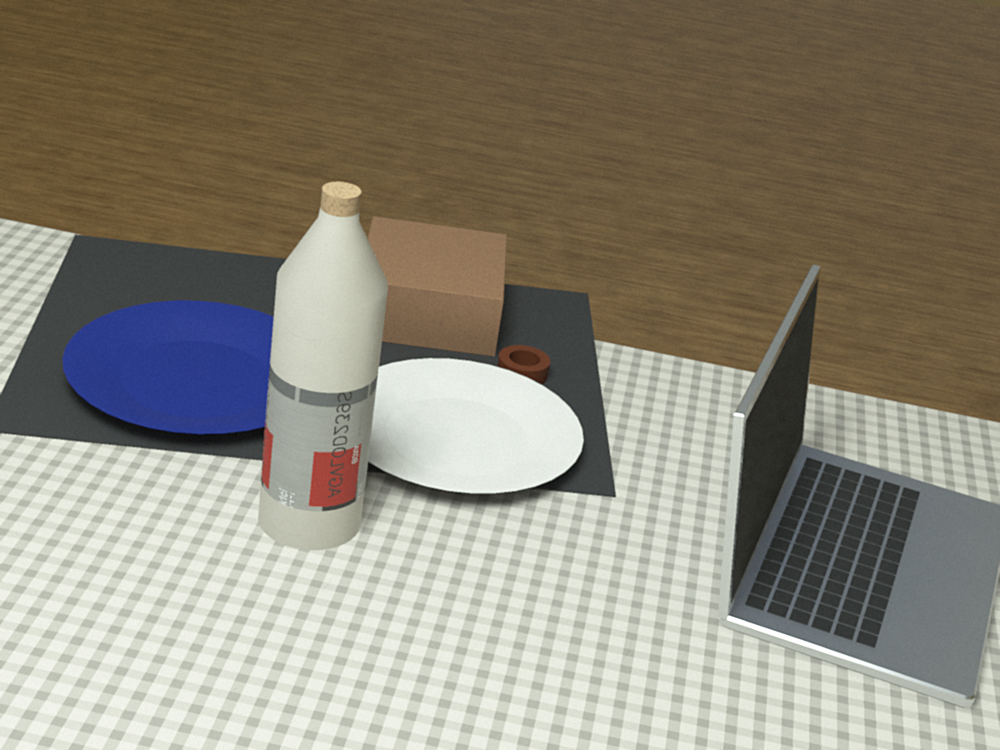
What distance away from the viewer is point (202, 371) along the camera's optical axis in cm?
161.9

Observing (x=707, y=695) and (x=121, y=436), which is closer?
(x=707, y=695)

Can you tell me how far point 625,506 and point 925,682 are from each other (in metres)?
0.318

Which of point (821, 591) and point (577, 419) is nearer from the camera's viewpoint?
point (821, 591)

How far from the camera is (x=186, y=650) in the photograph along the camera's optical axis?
50.23 inches

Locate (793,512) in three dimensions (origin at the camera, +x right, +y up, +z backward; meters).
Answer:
(0.269, -0.125, -1.535)

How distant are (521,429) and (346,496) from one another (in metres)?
0.265

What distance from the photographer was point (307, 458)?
136.0 cm

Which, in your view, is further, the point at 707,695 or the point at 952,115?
the point at 952,115

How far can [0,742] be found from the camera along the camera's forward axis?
3.827 feet

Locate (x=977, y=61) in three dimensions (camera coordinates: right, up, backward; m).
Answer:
(1.478, 0.972, -5.196)

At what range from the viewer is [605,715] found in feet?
4.191

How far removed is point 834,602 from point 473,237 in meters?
0.604

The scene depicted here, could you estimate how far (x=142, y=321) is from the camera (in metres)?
1.665

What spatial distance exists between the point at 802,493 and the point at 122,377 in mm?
650

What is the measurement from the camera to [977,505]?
1590mm

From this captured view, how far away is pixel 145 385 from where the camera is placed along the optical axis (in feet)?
5.191
